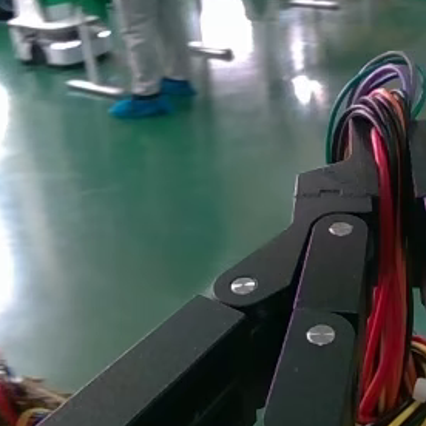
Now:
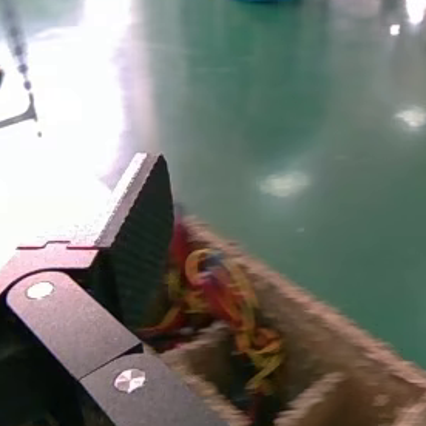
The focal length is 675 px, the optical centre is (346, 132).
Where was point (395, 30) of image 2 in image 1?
[285, 117]
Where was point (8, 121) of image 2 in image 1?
out of view
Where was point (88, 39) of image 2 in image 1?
out of view
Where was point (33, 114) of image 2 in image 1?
out of view
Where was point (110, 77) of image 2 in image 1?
out of view
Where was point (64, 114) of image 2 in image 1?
out of view
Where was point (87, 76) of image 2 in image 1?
out of view
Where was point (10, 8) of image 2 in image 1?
out of view
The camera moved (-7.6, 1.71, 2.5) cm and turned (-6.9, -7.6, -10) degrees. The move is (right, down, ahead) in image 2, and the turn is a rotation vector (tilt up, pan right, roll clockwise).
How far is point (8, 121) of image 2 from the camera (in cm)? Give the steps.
Match in image 1: out of view, so can't triangulate
Depth ~ 177.5 cm
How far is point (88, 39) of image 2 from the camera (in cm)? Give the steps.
Match in image 1: out of view, so can't triangulate
Depth ~ 331.1 cm
